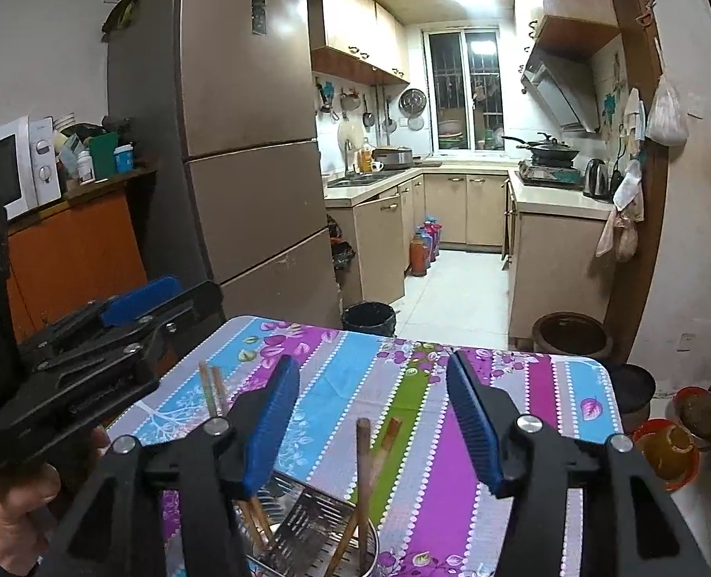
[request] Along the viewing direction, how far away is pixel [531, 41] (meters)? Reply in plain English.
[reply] The distance between the lens and pixel [531, 41] is 1.29m.
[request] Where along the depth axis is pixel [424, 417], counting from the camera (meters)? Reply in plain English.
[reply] From where the picture was taken, pixel [424, 417] is about 0.42m away.
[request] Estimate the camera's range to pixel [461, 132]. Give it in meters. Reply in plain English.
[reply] Measured from the camera, pixel [461, 132] is 2.99m away.
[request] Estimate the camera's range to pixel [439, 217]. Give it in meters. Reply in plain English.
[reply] Relative to the camera, pixel [439, 217] sits at a depth of 2.92m.
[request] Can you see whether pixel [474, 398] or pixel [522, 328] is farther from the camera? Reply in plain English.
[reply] Of pixel [474, 398] and pixel [522, 328], the camera is farther from pixel [522, 328].
